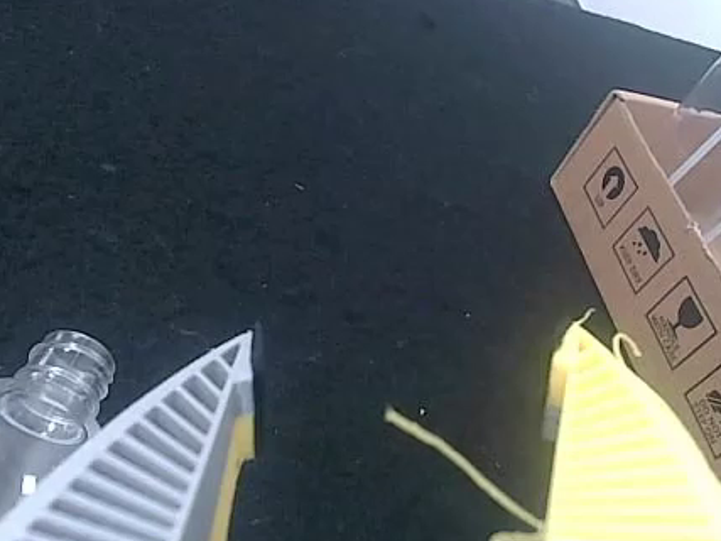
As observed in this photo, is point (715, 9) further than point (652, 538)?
Yes

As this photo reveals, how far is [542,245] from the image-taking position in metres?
0.34

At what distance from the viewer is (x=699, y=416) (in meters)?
0.27

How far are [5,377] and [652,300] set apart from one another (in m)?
0.23

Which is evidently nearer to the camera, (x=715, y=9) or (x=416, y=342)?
(x=416, y=342)

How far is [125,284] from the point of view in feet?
0.83

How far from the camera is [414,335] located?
0.29m

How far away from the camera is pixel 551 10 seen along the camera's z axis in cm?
50.0

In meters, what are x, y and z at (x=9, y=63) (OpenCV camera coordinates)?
(-0.137, -0.080, 0.293)

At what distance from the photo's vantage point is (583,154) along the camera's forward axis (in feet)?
1.13

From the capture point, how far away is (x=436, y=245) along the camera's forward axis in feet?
1.05

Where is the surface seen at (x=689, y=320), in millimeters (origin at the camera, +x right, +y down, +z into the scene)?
(115, 17, 275)

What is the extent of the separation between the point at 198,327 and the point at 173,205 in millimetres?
53

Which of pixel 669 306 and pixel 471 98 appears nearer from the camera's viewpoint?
pixel 669 306

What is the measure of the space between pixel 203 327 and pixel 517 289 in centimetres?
13.5

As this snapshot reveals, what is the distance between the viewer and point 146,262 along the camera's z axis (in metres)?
0.26

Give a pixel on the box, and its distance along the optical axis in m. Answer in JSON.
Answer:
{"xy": [667, 303], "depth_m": 0.287}

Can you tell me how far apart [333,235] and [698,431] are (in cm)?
14.7
